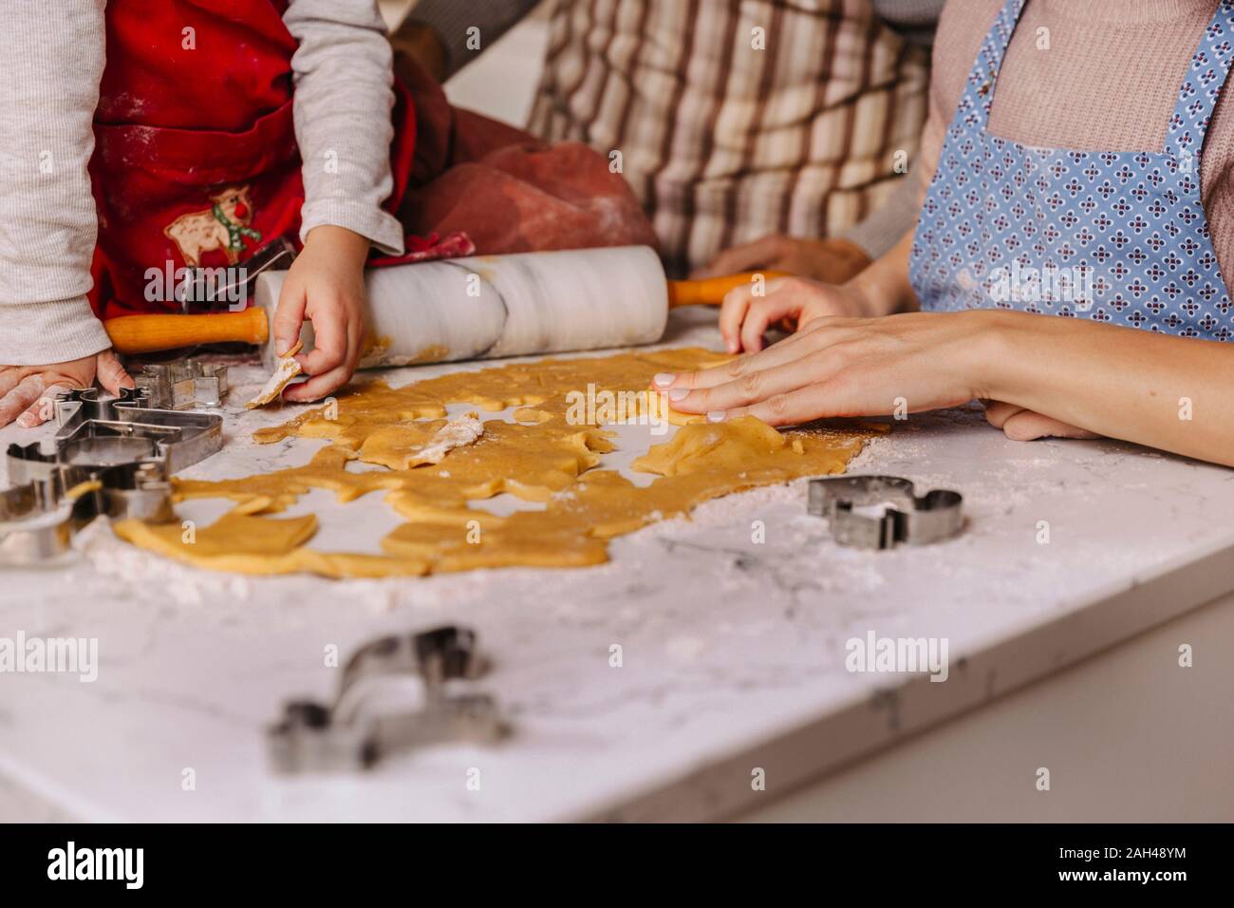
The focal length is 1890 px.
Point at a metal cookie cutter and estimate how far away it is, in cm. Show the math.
Pixel: (387, 730)
Edges: (270, 750), (486, 669)
Size in the image = √((486 − 270)² + (750 − 669)²) = 231 px
True size ≈ 9.0 cm
Depth = focal length × true size / size in the image = 1890 × 9.0 / 231 = 73.6 cm
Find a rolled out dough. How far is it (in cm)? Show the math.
Pixel: (492, 466)
Edges: (115, 528), (880, 428)
Size in the image = √((880 − 115)² + (528 − 428)²) = 772 px
True size ≈ 40.4 cm
Depth = focal length × true size / size in the image = 1890 × 40.4 / 772 = 98.9 cm
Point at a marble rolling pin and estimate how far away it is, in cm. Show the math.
Pixel: (470, 311)
Edges: (110, 330), (776, 275)
Size in the image = √((776 − 110)² + (330 − 275)²) = 668 px
True size ≈ 45.5 cm
Depth = focal length × true size / size in the image = 1890 × 45.5 / 668 = 128.7 cm
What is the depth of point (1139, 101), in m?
1.120
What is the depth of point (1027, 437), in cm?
107.4
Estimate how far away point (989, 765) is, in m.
0.852
